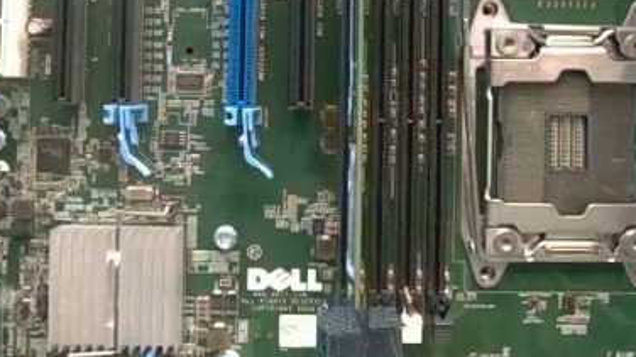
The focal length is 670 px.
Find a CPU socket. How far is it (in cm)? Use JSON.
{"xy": [562, 131], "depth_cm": 24.1}
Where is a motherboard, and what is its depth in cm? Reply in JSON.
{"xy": [345, 22], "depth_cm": 24.2}
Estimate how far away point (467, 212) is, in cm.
23.9
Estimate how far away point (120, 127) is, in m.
0.227
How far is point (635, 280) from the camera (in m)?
0.241
